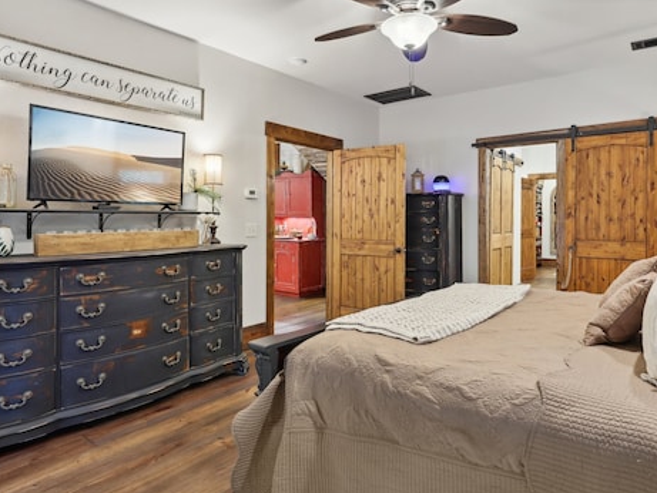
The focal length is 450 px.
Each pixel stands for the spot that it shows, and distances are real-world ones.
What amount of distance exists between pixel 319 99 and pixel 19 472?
4062 millimetres

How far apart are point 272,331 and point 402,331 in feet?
9.77

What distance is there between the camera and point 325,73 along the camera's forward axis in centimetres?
453

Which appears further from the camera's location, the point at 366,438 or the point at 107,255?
the point at 107,255

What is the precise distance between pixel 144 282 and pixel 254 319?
1518mm

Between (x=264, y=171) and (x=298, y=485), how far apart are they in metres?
3.23

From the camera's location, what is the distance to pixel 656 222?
3.87 metres

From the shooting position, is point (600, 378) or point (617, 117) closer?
point (600, 378)

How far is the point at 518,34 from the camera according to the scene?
342cm

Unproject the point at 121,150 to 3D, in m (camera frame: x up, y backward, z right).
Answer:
(0.69, -3.34, -1.45)

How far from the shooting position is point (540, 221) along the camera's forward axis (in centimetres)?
1039

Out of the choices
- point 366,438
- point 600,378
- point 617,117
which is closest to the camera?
point 600,378

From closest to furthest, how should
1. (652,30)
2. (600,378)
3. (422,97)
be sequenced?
(600,378) < (652,30) < (422,97)

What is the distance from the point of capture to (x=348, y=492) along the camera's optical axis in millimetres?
1593

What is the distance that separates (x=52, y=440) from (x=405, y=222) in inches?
142

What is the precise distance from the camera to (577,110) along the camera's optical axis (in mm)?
4297

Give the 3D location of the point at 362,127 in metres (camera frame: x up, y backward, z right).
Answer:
(1.53, -5.68, 0.46)

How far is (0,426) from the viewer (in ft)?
8.20

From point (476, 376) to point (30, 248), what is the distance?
2854mm

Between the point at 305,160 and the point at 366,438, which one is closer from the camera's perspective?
the point at 366,438

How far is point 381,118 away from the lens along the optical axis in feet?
19.4

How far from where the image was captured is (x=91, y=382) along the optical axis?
9.17 feet

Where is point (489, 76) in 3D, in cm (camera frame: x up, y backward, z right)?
(178, -446, 169)
